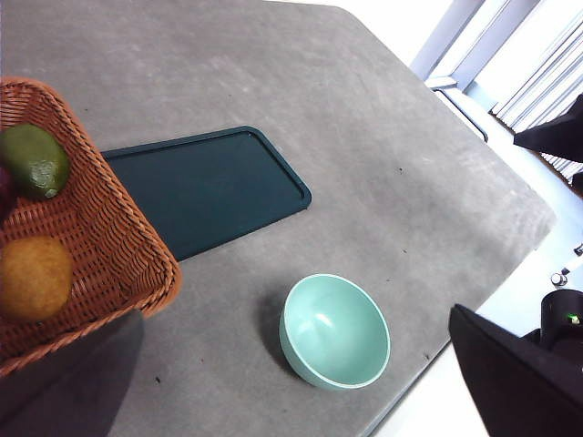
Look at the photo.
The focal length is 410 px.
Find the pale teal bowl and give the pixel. [334, 332]
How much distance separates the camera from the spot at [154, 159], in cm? 51.6
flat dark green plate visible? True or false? True
